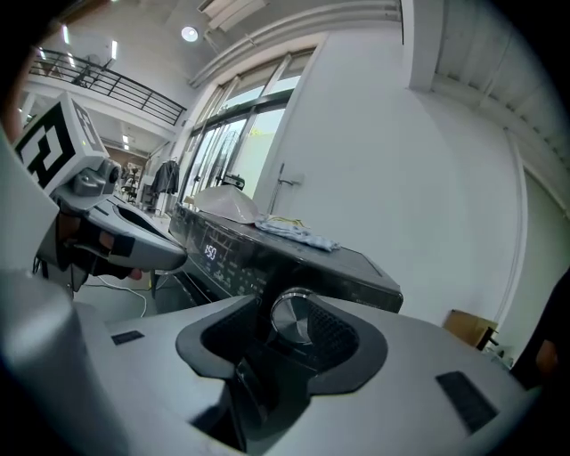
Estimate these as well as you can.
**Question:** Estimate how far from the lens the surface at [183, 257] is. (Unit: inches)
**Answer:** around 5.0 inches

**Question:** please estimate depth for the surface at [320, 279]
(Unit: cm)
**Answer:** around 14.4 centimetres

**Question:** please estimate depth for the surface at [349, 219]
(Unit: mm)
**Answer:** around 795 millimetres

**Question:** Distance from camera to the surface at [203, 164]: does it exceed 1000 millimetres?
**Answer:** yes

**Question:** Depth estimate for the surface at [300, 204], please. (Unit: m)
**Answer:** around 0.945 metres

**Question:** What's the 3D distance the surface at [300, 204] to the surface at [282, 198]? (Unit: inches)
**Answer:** around 6.1 inches

